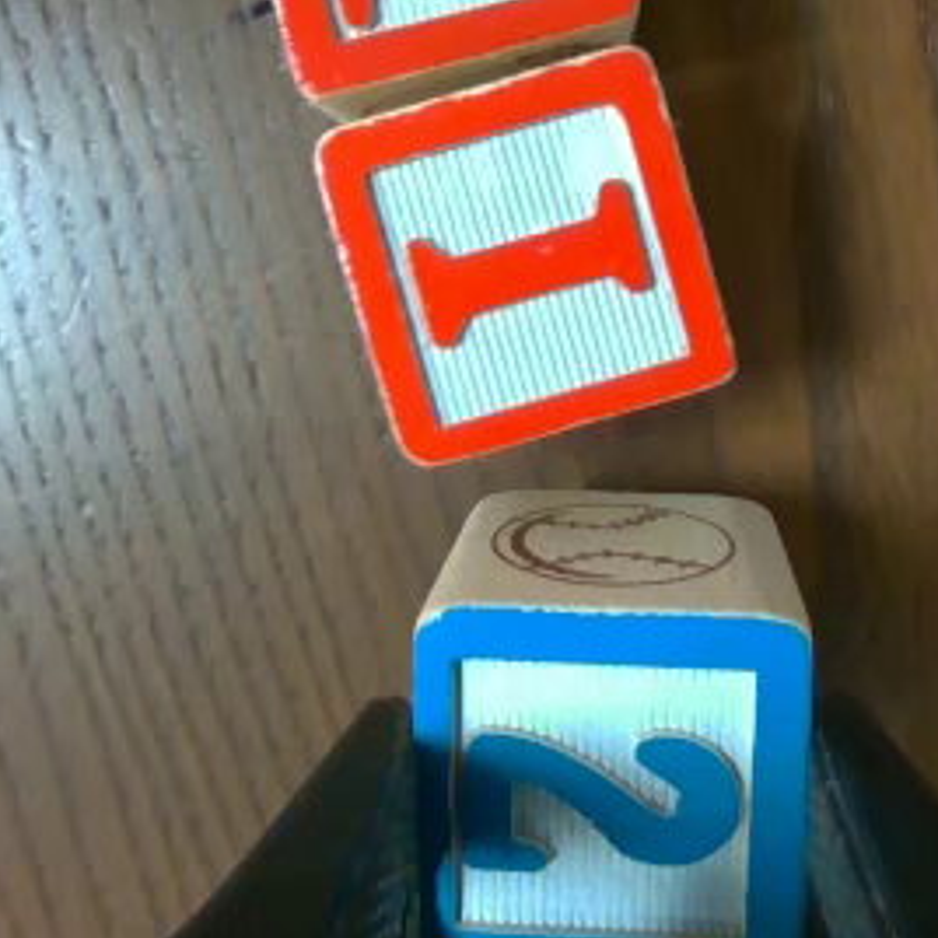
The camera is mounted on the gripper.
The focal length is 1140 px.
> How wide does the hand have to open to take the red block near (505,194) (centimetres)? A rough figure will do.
approx. 3 cm
